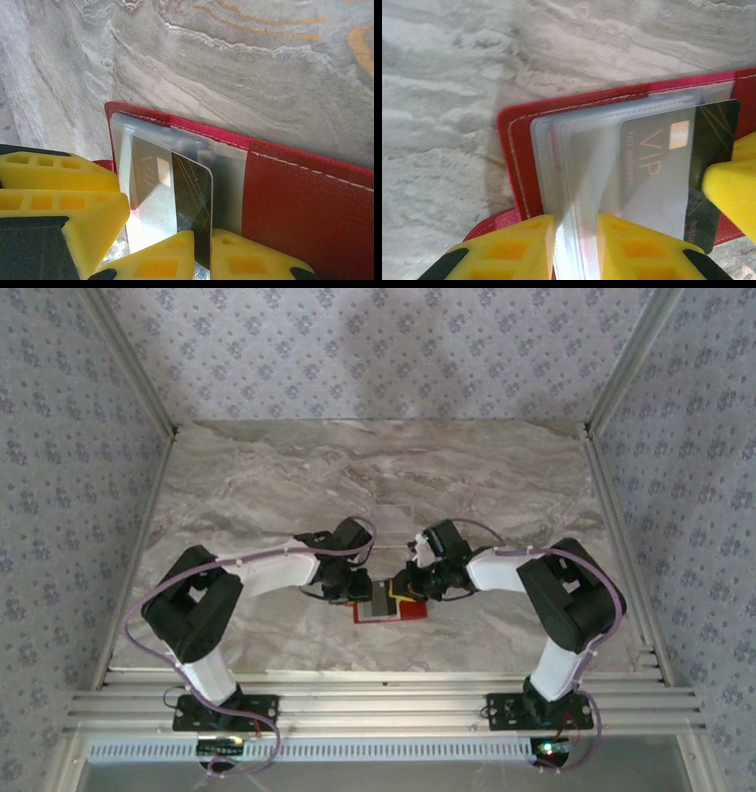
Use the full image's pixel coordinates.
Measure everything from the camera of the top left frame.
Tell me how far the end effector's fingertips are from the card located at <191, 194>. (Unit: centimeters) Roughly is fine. 2
